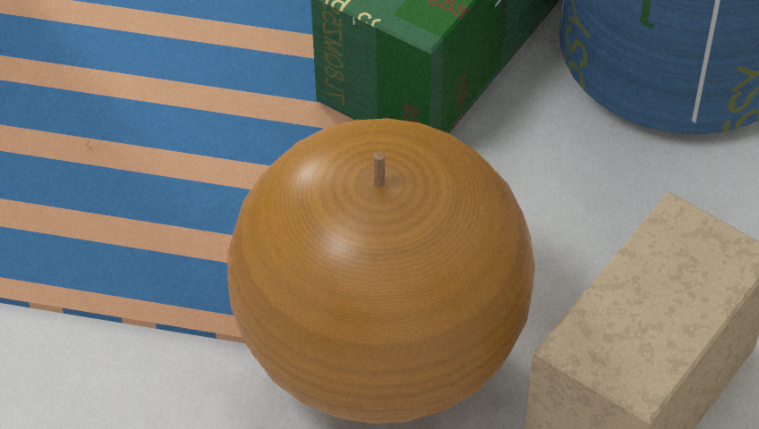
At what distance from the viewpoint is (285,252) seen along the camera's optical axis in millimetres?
426

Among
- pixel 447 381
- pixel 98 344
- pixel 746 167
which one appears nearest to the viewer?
pixel 447 381

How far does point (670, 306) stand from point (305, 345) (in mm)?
89

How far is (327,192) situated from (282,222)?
1.3 cm

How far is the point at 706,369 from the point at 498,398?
0.194 feet

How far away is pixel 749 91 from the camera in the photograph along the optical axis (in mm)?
512

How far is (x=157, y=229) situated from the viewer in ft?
1.67

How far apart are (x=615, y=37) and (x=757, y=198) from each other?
6.2 cm

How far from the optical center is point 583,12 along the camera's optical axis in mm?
513

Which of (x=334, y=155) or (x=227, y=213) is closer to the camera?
(x=334, y=155)

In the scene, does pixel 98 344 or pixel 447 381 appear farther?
pixel 98 344

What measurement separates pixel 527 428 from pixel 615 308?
4.2 centimetres

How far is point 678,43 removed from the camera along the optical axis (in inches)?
19.45

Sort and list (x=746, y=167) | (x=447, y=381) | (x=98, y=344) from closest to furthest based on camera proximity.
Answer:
(x=447, y=381) → (x=98, y=344) → (x=746, y=167)

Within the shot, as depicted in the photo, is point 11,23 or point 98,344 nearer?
point 98,344

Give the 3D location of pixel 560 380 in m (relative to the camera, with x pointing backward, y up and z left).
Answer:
(-0.434, -0.039, -0.043)

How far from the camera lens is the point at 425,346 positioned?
16.65 inches

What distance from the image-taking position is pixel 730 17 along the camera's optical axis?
48.4 centimetres

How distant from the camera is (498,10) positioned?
0.52m

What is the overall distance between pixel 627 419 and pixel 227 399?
11.0 cm

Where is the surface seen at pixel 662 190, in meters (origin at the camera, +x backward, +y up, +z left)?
(-0.518, 0.007, -0.080)

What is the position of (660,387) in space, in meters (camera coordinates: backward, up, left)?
(-0.427, -0.040, -0.066)

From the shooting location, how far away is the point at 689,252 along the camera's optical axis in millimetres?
450
